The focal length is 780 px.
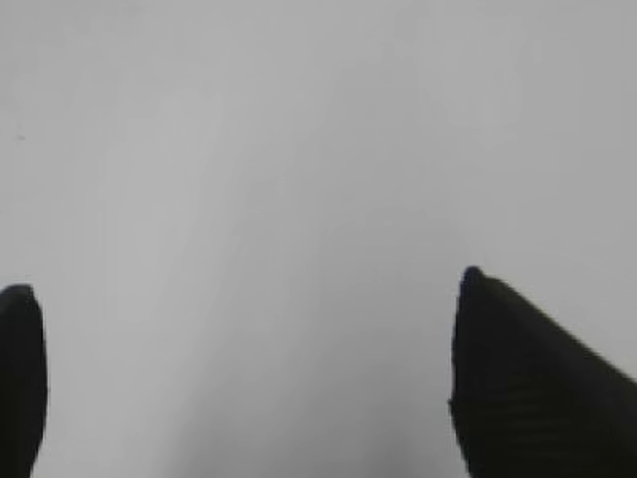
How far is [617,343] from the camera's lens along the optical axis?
0.38m

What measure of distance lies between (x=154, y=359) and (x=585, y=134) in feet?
0.87

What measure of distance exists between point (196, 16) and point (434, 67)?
14.5 cm

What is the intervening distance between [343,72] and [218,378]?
0.20m

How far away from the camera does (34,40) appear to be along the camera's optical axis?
16.93 inches

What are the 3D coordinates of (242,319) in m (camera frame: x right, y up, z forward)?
(-0.035, -0.037, 0.360)

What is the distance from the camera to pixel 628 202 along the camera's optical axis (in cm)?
42.1

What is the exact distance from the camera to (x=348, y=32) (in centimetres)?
46.2

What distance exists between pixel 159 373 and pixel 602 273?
8.58 inches

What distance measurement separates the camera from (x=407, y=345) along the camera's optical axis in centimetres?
36.5

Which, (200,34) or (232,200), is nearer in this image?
(232,200)

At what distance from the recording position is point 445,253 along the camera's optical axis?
1.285 feet

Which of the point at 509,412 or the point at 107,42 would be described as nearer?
the point at 509,412

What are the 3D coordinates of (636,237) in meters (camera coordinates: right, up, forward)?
(0.159, 0.002, 0.410)

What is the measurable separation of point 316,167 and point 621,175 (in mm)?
163

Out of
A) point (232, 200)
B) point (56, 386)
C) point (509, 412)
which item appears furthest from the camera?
point (232, 200)

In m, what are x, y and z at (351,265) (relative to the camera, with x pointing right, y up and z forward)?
(0.016, -0.013, 0.382)

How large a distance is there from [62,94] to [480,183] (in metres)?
0.23

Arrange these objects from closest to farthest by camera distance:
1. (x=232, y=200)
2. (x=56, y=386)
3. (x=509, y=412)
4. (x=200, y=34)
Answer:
1. (x=509, y=412)
2. (x=56, y=386)
3. (x=232, y=200)
4. (x=200, y=34)

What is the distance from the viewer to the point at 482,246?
15.60 inches

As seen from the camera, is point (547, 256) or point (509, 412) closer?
point (509, 412)

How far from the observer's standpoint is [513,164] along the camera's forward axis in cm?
42.6

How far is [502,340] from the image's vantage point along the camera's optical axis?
10.8 cm
